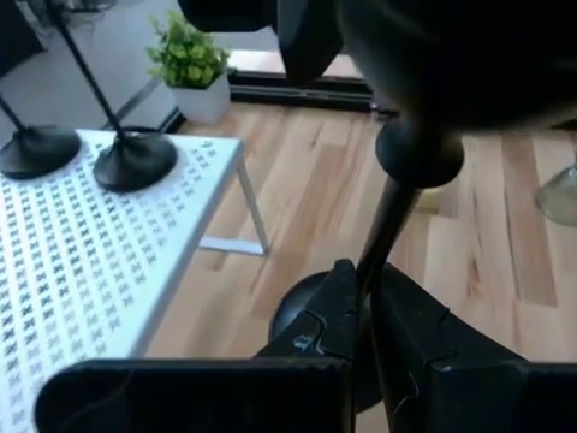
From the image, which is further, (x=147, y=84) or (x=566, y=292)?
(x=147, y=84)

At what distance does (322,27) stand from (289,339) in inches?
3.14

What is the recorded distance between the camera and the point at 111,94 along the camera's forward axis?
8.533ft

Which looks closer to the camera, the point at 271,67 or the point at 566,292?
the point at 566,292

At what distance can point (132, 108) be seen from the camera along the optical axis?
2459mm

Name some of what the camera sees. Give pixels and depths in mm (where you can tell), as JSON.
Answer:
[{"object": "thin stem", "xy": [376, 257], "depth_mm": 92}, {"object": "cup", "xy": [421, 158]}]

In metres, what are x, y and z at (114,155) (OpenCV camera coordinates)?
(-0.143, -0.050, 0.340)

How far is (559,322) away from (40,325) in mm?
429

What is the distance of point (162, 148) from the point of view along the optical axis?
0.35m

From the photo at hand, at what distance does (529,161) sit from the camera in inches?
19.59

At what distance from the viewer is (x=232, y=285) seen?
44.2cm

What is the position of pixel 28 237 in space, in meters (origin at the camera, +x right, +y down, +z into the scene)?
(-0.195, 0.016, 0.312)

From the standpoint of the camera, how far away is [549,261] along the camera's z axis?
395mm

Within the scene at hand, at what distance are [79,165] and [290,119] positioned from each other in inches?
13.88

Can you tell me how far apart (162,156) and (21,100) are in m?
2.91

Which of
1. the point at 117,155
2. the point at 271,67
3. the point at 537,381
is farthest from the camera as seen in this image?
the point at 271,67

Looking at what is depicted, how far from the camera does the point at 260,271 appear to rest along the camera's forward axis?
450 millimetres

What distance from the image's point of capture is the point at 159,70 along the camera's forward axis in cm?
59.7
